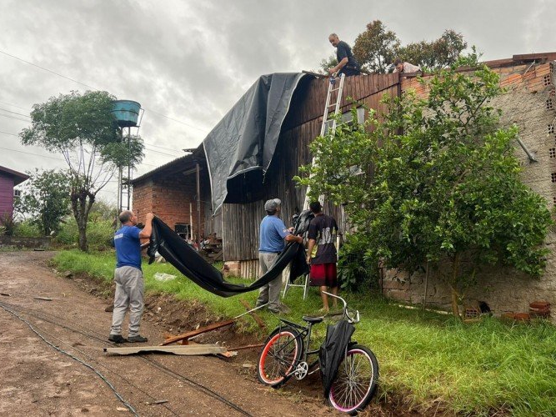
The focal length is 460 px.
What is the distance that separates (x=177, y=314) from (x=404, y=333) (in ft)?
15.0

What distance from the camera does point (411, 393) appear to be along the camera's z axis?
4.06 metres

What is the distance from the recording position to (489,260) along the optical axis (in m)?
5.78

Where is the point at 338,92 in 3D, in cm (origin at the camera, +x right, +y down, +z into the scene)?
(119, -225, 891)

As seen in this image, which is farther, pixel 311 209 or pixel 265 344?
pixel 311 209

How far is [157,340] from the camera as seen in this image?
6.87 metres

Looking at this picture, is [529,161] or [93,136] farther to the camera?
[93,136]

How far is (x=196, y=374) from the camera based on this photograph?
5.18m

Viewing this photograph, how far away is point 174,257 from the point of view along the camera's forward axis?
6.37 m

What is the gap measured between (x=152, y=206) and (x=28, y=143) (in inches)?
290

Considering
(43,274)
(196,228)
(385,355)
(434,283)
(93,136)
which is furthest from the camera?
(93,136)

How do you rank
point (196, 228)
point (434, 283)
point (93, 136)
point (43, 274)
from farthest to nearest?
point (93, 136)
point (196, 228)
point (43, 274)
point (434, 283)

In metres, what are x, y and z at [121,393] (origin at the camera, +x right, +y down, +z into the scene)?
(-1.46, 1.73, 4.36)

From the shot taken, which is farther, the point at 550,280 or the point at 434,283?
the point at 434,283

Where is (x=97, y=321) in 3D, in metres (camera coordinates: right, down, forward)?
(-2.98, 1.86, 7.71)

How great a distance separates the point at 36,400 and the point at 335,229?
442 centimetres

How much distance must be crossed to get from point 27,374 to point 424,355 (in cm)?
400

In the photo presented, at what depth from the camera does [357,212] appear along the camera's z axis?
642 cm

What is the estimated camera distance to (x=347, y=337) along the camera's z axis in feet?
14.8

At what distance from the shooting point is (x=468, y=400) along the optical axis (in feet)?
12.2

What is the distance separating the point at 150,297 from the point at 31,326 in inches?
119

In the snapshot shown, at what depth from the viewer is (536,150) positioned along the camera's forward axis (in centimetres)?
611

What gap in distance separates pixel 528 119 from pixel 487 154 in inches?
47.1
